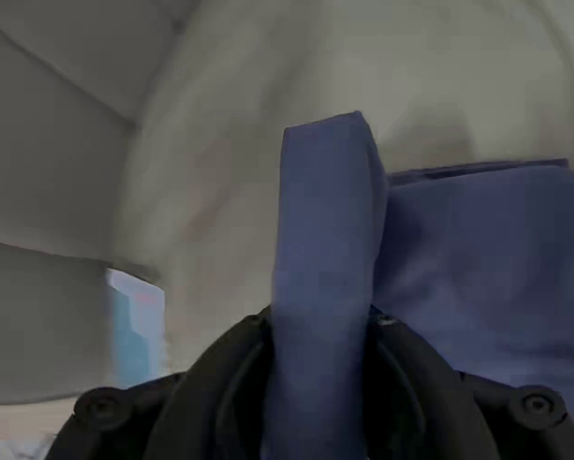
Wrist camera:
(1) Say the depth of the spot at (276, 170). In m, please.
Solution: It's 0.186 meters away.
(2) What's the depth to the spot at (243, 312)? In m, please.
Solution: 0.182 meters.
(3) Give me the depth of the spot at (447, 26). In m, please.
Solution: 0.140 meters or so.
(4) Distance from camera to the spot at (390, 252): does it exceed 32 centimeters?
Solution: No.
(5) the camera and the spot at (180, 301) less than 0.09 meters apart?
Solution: No.
